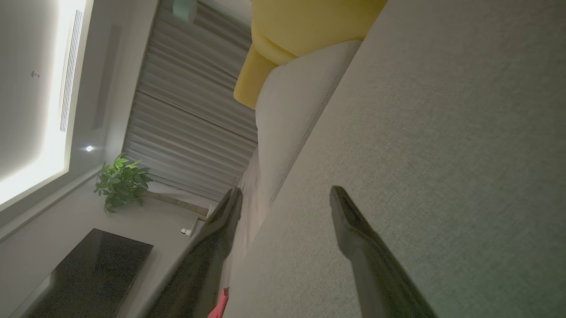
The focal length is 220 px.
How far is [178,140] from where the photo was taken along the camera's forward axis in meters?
3.742

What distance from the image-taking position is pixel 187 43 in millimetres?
3205

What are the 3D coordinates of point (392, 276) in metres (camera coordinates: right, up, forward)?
(0.031, -0.028, 0.061)

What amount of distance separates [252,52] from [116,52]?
2.074 m

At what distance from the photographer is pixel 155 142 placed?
3.703 meters

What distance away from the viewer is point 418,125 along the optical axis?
18.3 cm

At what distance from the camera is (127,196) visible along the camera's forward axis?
3.070 meters

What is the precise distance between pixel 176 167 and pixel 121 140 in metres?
0.954

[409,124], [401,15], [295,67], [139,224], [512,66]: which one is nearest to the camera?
[512,66]

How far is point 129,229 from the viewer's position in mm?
2868

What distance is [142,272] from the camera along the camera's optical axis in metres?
2.472

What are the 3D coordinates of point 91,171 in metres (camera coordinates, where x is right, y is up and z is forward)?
(-3.106, 0.090, 3.441)

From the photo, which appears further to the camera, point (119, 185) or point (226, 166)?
point (226, 166)

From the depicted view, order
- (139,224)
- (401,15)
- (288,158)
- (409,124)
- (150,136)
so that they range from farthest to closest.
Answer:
1. (150,136)
2. (139,224)
3. (288,158)
4. (401,15)
5. (409,124)

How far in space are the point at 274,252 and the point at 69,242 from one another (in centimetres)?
320.5

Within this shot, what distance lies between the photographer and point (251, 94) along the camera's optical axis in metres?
2.733

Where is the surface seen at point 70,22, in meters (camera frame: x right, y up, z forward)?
(-2.183, 1.585, 2.086)

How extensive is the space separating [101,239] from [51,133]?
4.583ft

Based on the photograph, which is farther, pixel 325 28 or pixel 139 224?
pixel 139 224

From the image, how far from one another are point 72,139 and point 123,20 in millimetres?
1762

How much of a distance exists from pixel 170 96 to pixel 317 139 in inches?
149.66

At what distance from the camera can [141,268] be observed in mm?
2449

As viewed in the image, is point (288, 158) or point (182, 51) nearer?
point (288, 158)
